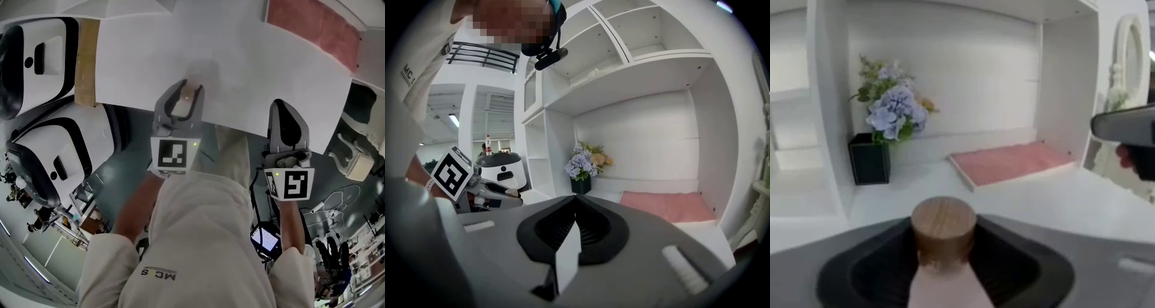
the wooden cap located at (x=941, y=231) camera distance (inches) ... 3.8
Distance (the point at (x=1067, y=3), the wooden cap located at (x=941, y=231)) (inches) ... 24.6
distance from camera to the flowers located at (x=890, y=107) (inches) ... 11.4
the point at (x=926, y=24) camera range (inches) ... 16.4
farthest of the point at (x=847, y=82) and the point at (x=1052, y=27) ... point at (x=1052, y=27)
